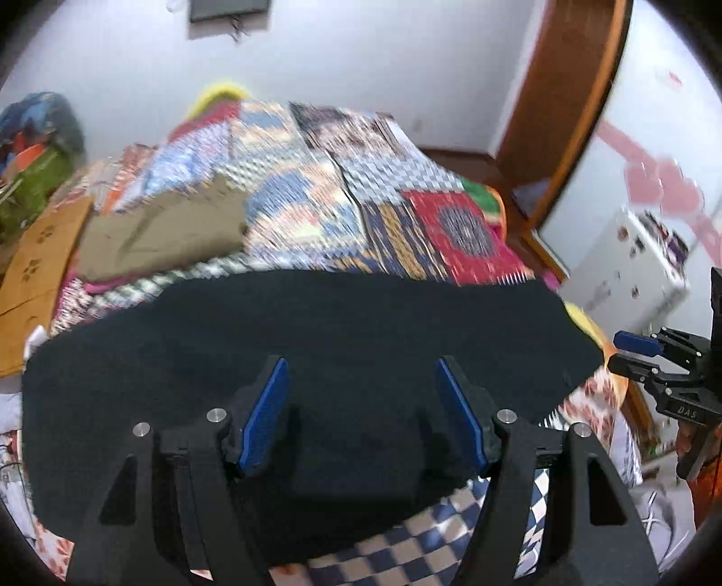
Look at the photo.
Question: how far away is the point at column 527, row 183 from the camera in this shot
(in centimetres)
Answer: Depth: 177.9 centimetres.

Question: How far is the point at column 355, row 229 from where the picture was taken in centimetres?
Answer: I'd estimate 35.8 centimetres.

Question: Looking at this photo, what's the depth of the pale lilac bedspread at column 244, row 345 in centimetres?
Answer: No pale lilac bedspread in view, so I can't say.

